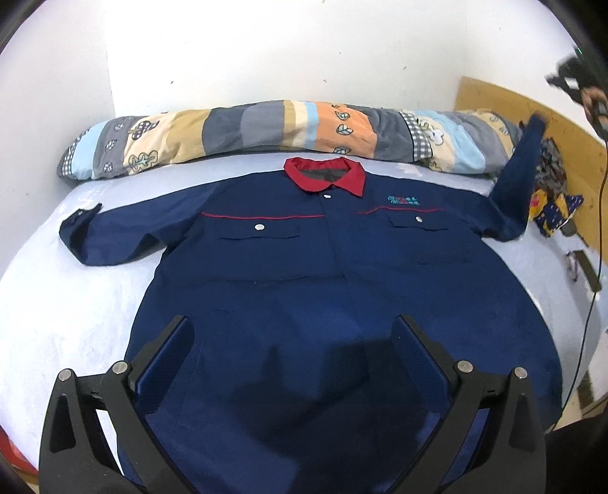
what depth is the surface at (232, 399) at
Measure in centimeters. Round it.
17 centimeters
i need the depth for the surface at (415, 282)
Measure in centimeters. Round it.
26 centimeters
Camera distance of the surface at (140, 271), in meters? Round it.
0.28 meters
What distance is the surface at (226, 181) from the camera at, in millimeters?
457 millimeters
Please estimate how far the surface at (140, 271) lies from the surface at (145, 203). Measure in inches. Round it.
9 inches
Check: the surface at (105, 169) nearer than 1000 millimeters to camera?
Yep
